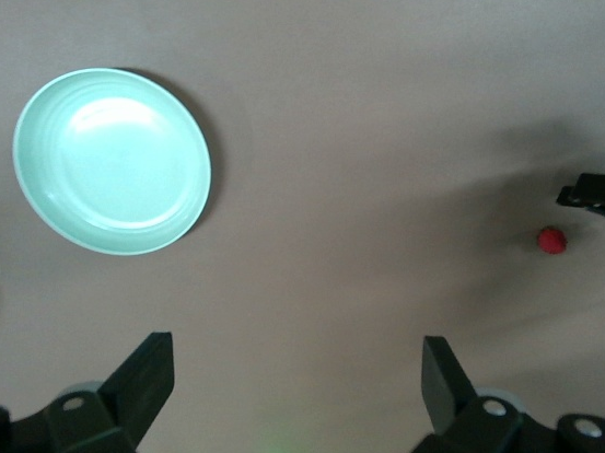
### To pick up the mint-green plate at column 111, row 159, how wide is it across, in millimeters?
Around 197 mm across.

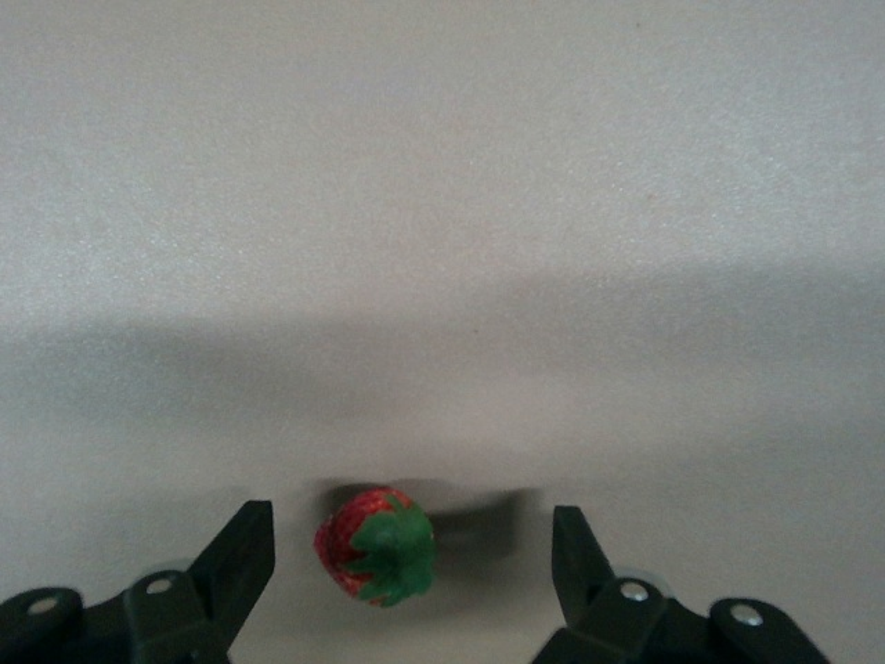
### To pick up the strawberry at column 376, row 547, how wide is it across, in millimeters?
Around 29 mm across.

